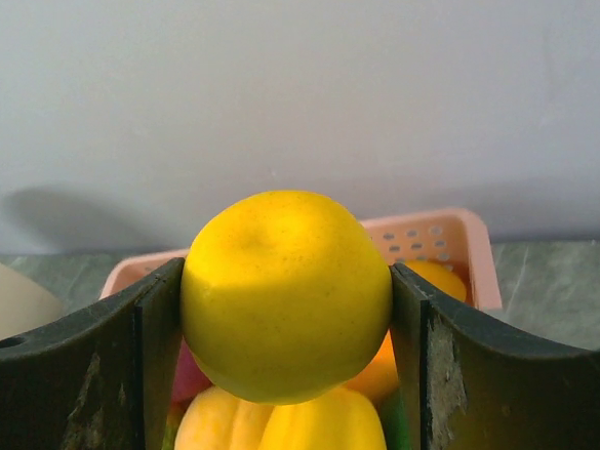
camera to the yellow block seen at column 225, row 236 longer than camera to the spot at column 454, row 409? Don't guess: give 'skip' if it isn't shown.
skip

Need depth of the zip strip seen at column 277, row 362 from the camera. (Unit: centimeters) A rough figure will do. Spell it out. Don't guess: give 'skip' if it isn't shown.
skip

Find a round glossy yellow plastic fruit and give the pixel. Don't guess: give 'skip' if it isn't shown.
column 285, row 286

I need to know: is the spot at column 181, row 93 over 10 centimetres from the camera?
Yes.

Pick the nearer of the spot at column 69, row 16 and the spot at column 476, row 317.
The spot at column 476, row 317.

